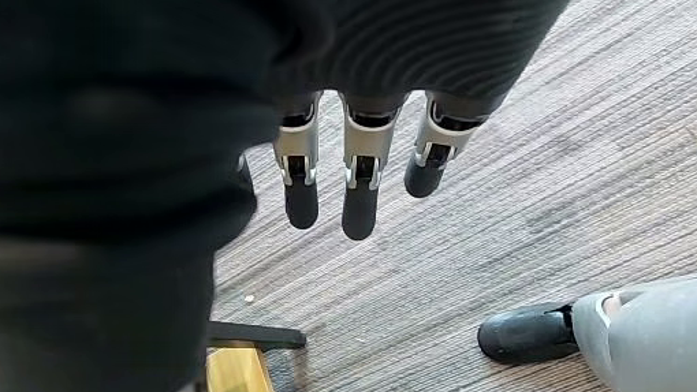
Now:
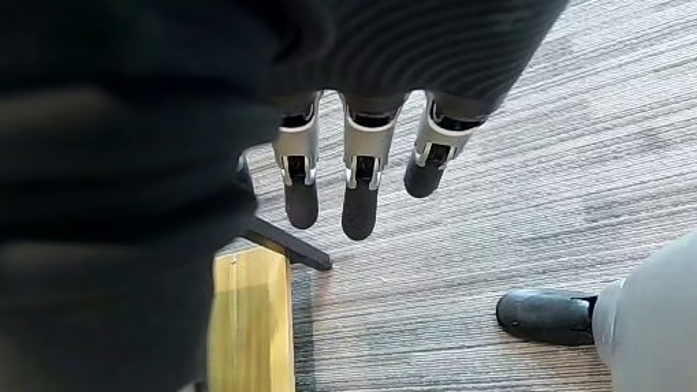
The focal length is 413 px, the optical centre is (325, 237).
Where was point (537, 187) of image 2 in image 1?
[477, 214]
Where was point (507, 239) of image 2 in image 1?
[466, 269]
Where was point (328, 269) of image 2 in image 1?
[303, 345]
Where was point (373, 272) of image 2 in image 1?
[348, 336]
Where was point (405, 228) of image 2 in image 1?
[366, 284]
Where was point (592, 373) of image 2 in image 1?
[589, 380]
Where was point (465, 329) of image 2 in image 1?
[455, 369]
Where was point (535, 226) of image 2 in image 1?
[486, 250]
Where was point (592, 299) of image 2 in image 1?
[565, 309]
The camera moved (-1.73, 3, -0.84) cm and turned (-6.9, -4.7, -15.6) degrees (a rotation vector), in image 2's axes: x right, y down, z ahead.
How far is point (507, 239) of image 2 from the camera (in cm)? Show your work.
In image 1: (466, 269)
Lens distortion: small
Without the rotation = (466, 269) rotated by (6.9, 4.7, 15.6) degrees = (496, 262)
Parallax in y = 262 - 239 = 23 px
Pixels from centre = 262 - 237 = 25 px
Depth = (focal length × move down - pixels from centre × move ahead) / parallax = (413 × 3 - 25 × (-0.84)) / 23 = (1239 - (-21)) / 23 = 1260 / 23 = 54.8 cm
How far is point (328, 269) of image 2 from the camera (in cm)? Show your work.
In image 1: (303, 345)
Lens distortion: small
Without the rotation = (303, 345) rotated by (6.9, 4.7, 15.6) degrees = (316, 288)
Parallax in y = 288 - 269 = 19 px
Pixels from centre = 288 - 237 = 51 px
Depth = (focal length × move down - pixels from centre × move ahead) / parallax = (413 × 3 - 51 × (-0.84)) / 19 = (1239 - (-42.84)) / 19 = 1281.84 / 19 = 67.5 cm
